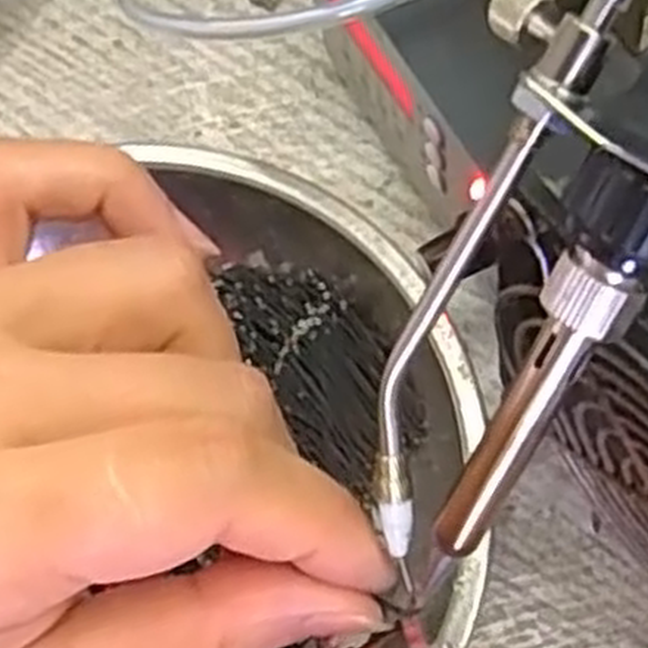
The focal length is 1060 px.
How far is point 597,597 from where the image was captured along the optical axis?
0.875ft

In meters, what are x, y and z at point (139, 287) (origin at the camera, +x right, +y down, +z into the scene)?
(-0.029, -0.005, 0.174)

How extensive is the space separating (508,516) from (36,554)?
15.8 cm

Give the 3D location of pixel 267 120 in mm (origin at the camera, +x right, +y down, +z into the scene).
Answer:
(-16, -62, 333)

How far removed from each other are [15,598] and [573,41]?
10.7 centimetres

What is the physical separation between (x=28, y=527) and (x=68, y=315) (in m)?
0.037

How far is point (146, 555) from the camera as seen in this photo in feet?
0.505

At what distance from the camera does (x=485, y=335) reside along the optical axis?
0.971 feet

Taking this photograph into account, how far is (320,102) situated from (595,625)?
17.5cm

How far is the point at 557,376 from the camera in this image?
0.151 meters

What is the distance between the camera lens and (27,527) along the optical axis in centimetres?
14.7

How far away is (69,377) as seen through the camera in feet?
0.539

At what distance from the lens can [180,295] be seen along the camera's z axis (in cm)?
17.6

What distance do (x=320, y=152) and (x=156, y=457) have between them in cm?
18.9

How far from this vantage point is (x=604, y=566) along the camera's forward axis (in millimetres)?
268

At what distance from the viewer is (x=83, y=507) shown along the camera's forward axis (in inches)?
5.85

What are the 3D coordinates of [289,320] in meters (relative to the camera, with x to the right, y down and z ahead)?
(-0.009, -0.001, 0.300)
